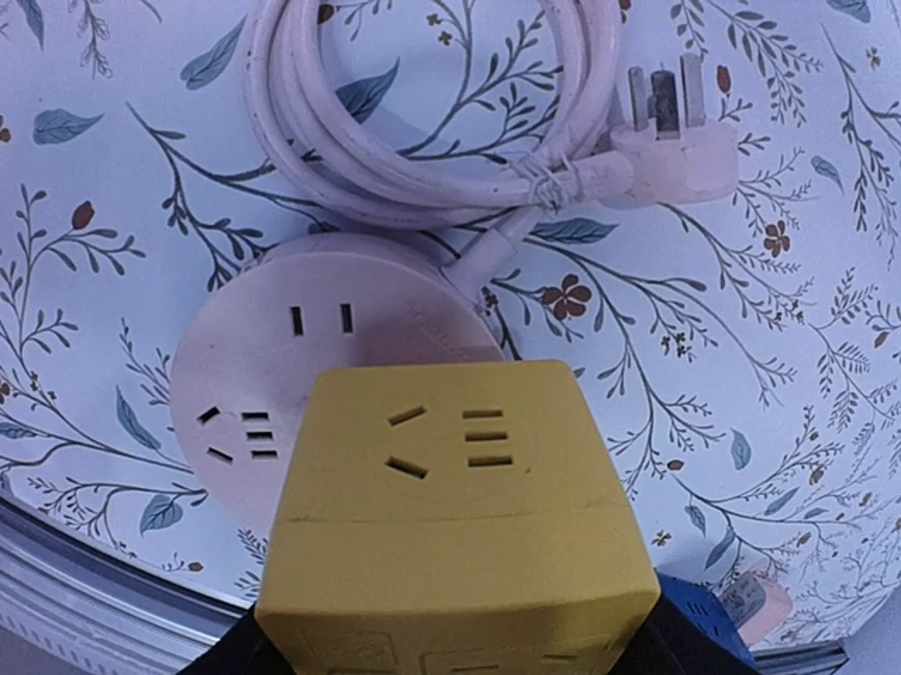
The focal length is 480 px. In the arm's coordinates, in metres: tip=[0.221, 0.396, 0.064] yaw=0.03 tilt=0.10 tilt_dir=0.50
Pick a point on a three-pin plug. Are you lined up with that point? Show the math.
Three-pin plug: at (676, 141)
Where the gripper would land: (436, 410)
Error right in the image ≈ 0.062 m
Error up in the image ≈ 0.088 m
Image right, in the arm's axes = (cos(yaw), sin(yaw)) = (cos(0.03), sin(0.03)) = (1.000, 0.030)
Image up, in the arm's axes = (-sin(yaw), cos(yaw)) = (-0.030, 1.000)
Move = error right × image right + error up × image up = 0.062 × (1.000, 0.030) + 0.088 × (-0.030, 1.000) = (0.059, 0.090) m
Goal = tip + move = (0.221, 0.396) + (0.059, 0.090) = (0.280, 0.486) m
Length of the move = √(0.059² + 0.090²) = 0.108 m
Lined up (within 0.02 m)? 0.108 ≥ 0.02, so no
